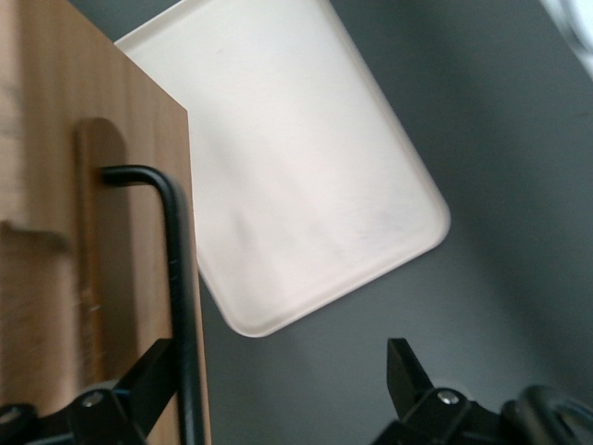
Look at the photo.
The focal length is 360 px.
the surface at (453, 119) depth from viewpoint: 40.2 cm.
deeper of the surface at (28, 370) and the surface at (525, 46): The surface at (525, 46).
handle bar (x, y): (181, 278)
